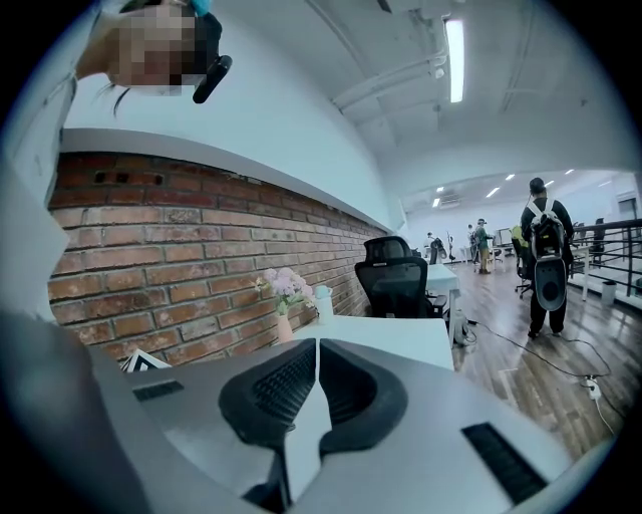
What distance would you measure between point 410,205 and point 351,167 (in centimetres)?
396.6

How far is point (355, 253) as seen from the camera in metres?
1.31

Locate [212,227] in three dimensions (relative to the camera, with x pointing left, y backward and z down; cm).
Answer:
(36.1, -43.1, -11.1)

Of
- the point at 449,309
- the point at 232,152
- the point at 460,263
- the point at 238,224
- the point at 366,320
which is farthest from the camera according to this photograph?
the point at 460,263

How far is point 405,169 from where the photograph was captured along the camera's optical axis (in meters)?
2.26

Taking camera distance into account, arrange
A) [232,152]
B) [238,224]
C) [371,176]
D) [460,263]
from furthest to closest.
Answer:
[460,263] > [371,176] > [238,224] > [232,152]

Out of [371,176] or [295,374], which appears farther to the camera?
[371,176]

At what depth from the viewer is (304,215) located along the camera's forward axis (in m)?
0.82

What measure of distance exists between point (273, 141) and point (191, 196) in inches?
14.78

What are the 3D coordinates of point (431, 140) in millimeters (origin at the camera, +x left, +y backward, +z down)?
(-1924, -1863, -2107)

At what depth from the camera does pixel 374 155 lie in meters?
2.41

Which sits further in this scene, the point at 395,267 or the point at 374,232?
the point at 374,232

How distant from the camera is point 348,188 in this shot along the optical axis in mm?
1049

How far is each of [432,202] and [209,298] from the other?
5341mm

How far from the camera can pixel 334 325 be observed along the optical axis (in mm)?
675

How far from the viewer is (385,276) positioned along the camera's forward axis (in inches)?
36.07

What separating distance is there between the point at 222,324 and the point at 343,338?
435mm

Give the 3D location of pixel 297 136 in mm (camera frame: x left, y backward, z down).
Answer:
(120, -623, -622)

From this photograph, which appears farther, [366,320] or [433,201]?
[433,201]

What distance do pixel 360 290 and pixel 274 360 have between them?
1312mm

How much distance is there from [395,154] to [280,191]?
2772 mm

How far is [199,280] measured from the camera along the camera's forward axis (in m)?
0.38

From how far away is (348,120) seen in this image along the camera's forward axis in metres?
1.45
